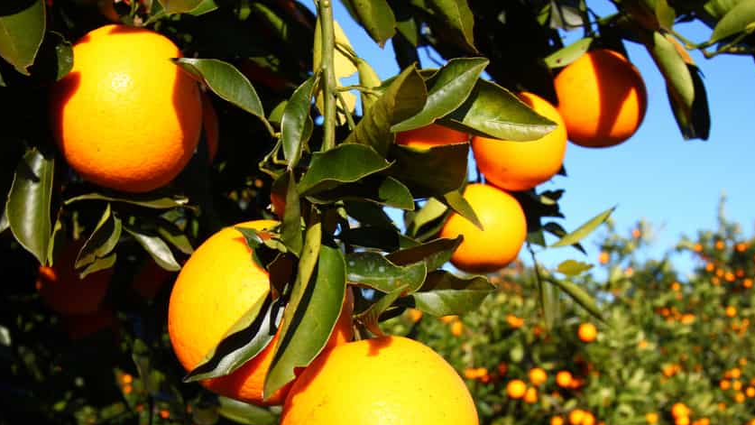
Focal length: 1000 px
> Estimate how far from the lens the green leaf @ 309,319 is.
37.4 centimeters or so.
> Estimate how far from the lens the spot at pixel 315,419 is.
39.5 centimeters or so.
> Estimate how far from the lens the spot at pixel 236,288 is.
40.6 centimeters or so.
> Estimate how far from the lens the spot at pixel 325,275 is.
38.6 centimeters or so.
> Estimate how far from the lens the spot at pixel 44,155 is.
48.8 centimeters or so.
